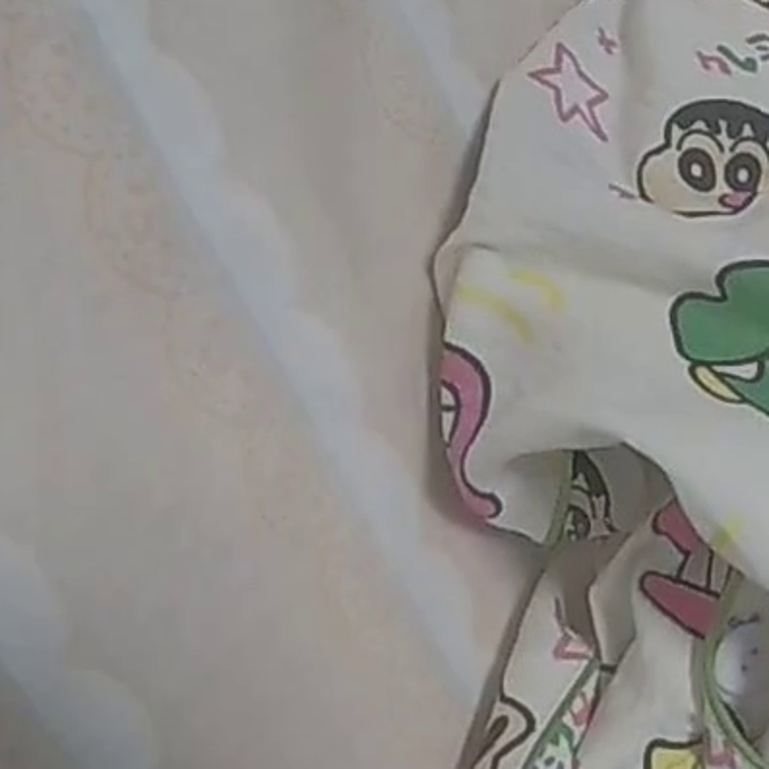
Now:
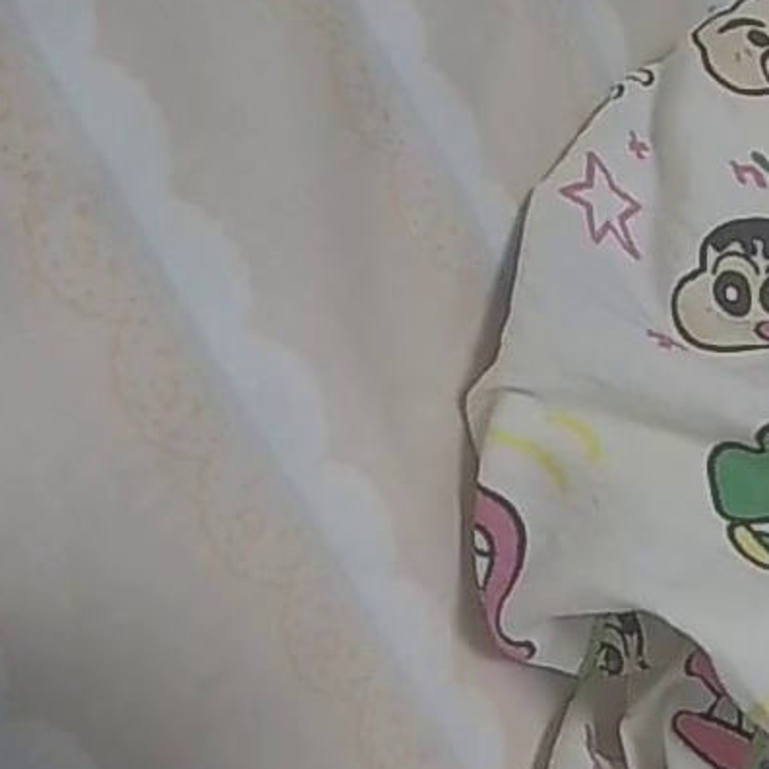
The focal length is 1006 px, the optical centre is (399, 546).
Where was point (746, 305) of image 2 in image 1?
[711, 180]
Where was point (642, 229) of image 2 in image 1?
[609, 114]
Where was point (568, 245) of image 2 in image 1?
[536, 121]
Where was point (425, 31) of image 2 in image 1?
out of view
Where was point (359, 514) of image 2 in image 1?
[325, 363]
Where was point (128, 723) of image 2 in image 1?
[88, 544]
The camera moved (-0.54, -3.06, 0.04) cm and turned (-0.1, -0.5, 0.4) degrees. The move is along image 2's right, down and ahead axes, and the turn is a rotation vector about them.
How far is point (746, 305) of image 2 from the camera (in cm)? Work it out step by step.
In image 1: (711, 180)
Lens distortion: too large to triangulate
Depth ≈ 21.5 cm
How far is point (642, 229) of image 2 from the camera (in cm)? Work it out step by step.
In image 1: (609, 114)
Lens distortion: too large to triangulate
Depth ≈ 22.8 cm
